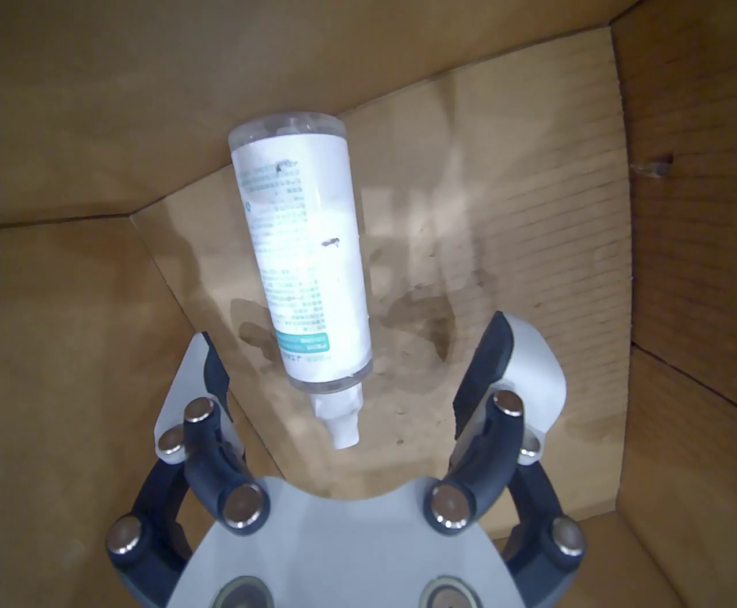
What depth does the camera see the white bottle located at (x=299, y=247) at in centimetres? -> 9.8
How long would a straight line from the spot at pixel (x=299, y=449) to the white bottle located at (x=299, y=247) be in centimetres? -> 14.0
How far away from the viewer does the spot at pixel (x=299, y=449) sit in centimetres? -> 17.9
